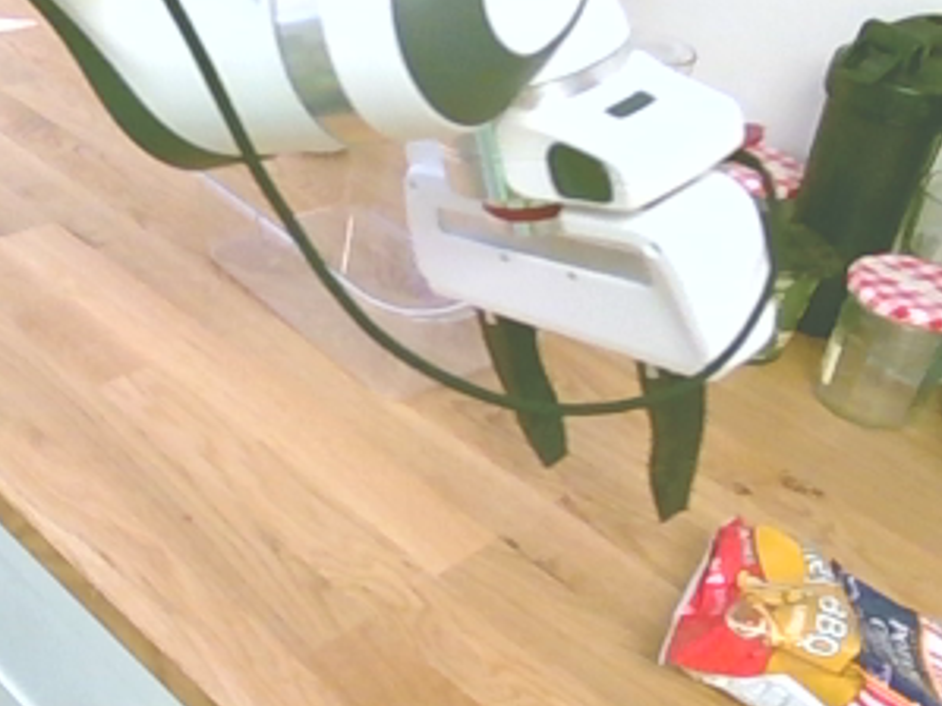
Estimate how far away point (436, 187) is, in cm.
58.9
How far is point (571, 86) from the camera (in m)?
0.482
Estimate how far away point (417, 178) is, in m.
0.600
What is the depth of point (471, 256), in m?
0.595
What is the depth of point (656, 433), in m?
0.553
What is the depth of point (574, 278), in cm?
53.4
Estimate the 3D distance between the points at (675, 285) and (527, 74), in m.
0.110
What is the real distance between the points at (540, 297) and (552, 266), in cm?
2.3
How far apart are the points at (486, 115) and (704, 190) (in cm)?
11.0
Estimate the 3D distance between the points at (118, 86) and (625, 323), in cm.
22.8
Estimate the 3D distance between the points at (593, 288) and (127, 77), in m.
0.213
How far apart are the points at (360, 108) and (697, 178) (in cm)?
14.1
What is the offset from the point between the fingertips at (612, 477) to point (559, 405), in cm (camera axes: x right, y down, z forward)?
-2.3, -3.7, 2.2
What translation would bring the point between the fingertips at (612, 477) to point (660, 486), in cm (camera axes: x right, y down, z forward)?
0.9, 0.3, -5.1
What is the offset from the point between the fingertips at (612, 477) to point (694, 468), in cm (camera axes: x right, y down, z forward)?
2.6, -0.5, -4.9
